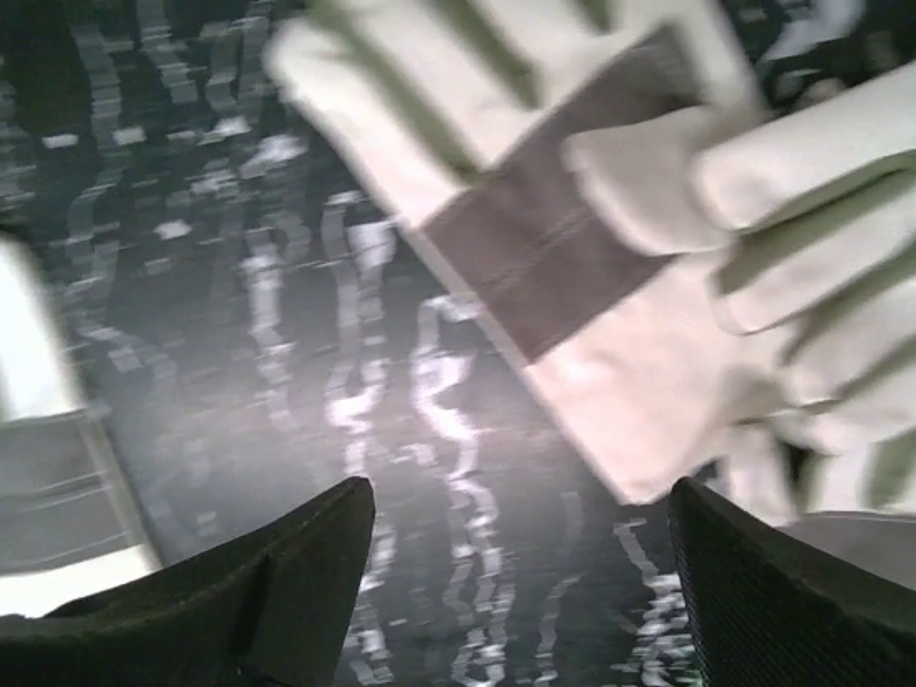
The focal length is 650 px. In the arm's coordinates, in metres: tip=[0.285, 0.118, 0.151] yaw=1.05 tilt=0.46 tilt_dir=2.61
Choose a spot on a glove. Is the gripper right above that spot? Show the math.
Glove: at (832, 214)
Spot straight below the gripper: (523, 324)
Error right in the image: about 0.111 m
Error up in the image: about 0.049 m
Image right, in the arm's axes = (cos(yaw), sin(yaw)) = (cos(1.05), sin(1.05)) = (0.498, 0.867)
Image up, in the arm's axes = (-sin(yaw), cos(yaw)) = (-0.867, 0.498)
Move = error right * image right + error up * image up = 0.111 * (0.498, 0.867) + 0.049 * (-0.867, 0.498) = (0.013, 0.121) m
Goal = tip + move = (0.285, 0.118) + (0.013, 0.121) = (0.298, 0.239) m
Length of the move = sqrt(0.013^2 + 0.121^2) = 0.122 m
Lined up (within 0.02 m)? 0.122 >= 0.02, so no
